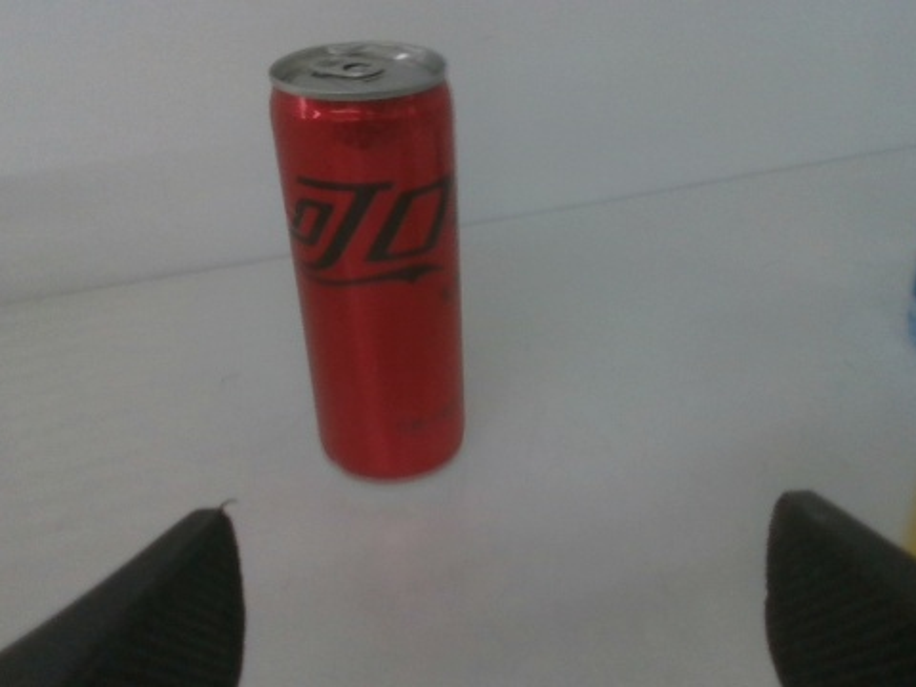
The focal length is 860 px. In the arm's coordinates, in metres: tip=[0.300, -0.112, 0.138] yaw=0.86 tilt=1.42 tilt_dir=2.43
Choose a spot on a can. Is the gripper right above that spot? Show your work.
Can: at (371, 258)
Going straight down, the gripper lands: below the picture
Gap right in the picture ≈ -0.035 m
Gap up in the picture ≈ 0.154 m
Picture right, in the arm's axes = (cos(yaw), sin(yaw)) = (cos(0.86), sin(0.86)) = (0.652, 0.758)
Picture up, in the arm's axes = (-sin(yaw), cos(yaw)) = (-0.758, 0.652)
Move = gap right * picture right + gap up * picture up = -0.035 * (0.652, 0.758) + 0.154 * (-0.758, 0.652) = (-0.140, 0.074) m
Goal = tip + move = (0.300, -0.112) + (-0.140, 0.074) = (0.160, -0.038) m
Distance to move = sqrt((-0.140)^2 + 0.074^2) = 0.158 m
Lined up (within 0.02 m)? 0.158 >= 0.02, so no
